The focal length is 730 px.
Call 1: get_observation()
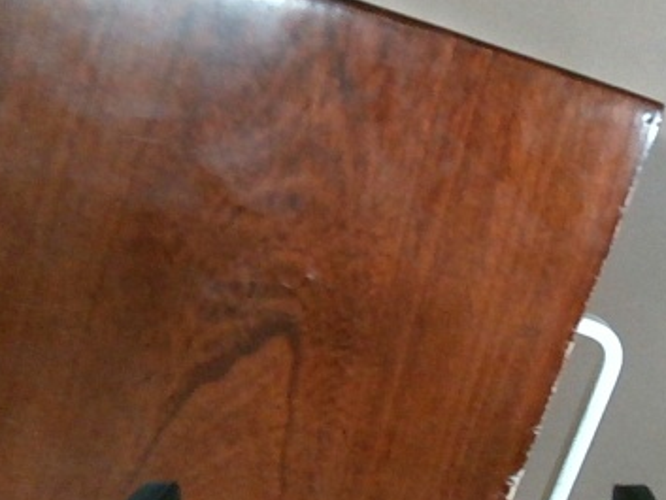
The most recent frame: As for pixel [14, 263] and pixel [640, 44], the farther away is pixel [640, 44].
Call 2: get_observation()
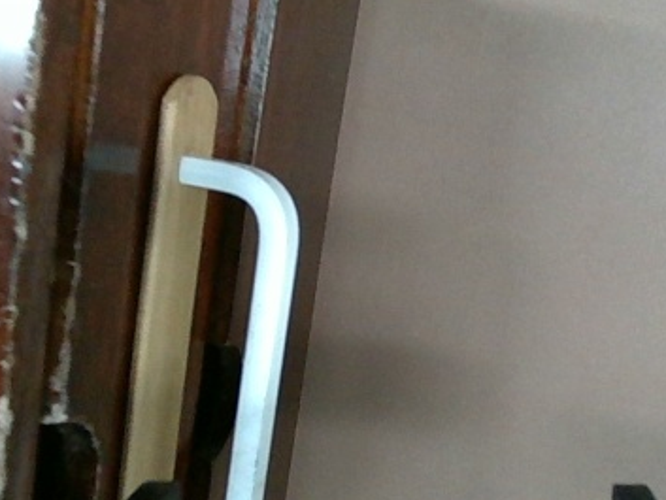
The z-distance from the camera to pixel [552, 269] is 0.33 m.
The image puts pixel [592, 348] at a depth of 0.33 m.
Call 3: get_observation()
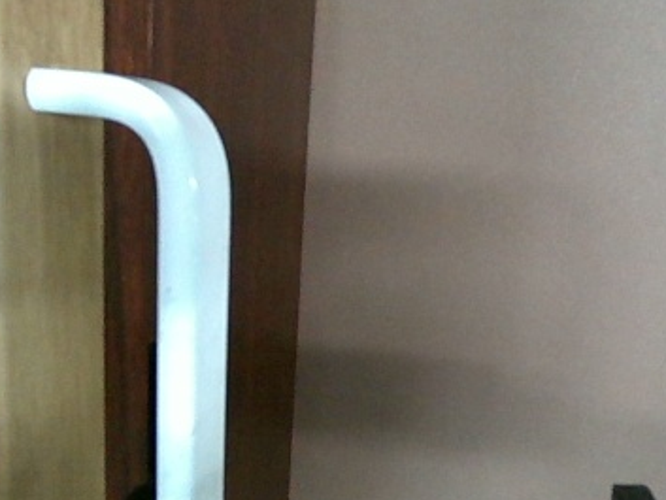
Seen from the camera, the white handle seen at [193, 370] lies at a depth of 0.13 m.
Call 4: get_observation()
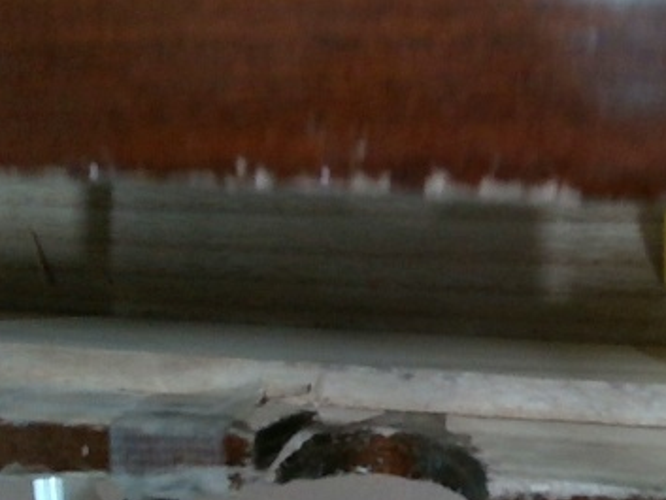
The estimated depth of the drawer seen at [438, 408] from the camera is 0.12 m.
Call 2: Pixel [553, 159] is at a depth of 0.32 m.
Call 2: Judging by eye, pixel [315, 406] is 0.37 m from the camera.
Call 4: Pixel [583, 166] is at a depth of 0.09 m.
